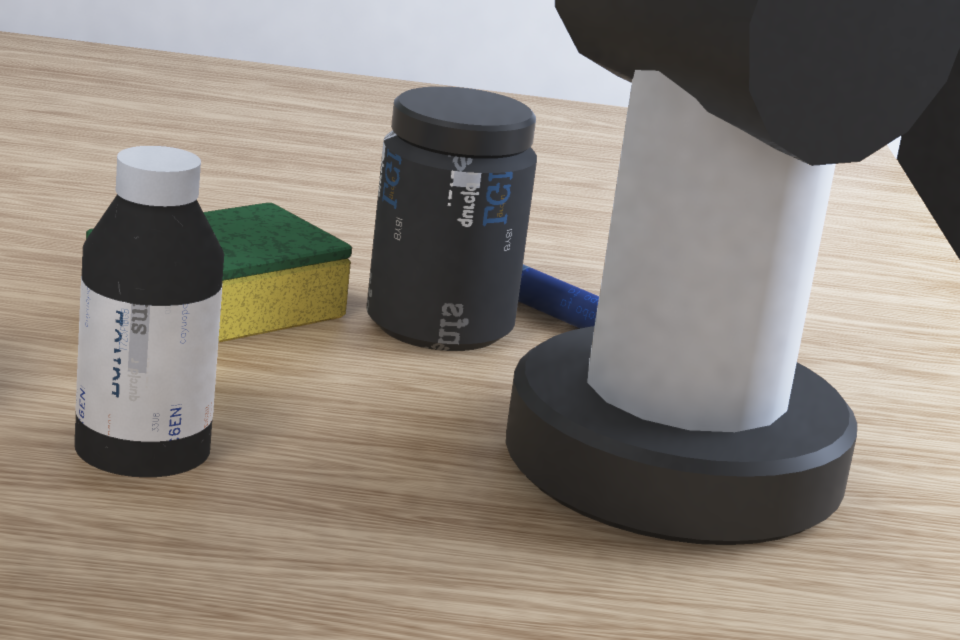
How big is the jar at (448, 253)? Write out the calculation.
Real size ≈ 11.9 cm
Edges: (438, 349), (467, 88)
Size in pixels = sqrt((467 - 438)^2 + (349 - 88)^2) = 263 px
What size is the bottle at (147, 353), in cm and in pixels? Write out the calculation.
Real size ≈ 12.2 cm
Edges: (142, 476), (158, 146)
Size in pixels = sqrt((158 - 142)^2 + (476 - 146)^2) = 330 px
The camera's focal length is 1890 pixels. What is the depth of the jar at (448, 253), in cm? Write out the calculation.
Distance from the camera = focal length * real size / size in pixels = 1890 * 11.9 / 263 = 85.5 cm
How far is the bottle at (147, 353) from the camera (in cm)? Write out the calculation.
Distance from the camera = focal length * real size / size in pixels = 1890 * 12.2 / 330 = 69.9 cm
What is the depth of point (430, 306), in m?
0.836
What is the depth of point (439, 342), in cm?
84.2
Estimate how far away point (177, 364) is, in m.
0.691
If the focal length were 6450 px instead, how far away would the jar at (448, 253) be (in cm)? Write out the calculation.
Distance from the camera = focal length * real size / size in pixels = 6450 * 11.9 / 263 = 291.8 cm
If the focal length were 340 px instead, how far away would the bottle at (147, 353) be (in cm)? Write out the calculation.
Distance from the camera = focal length * real size / size in pixels = 340 * 12.2 / 330 = 12.6 cm
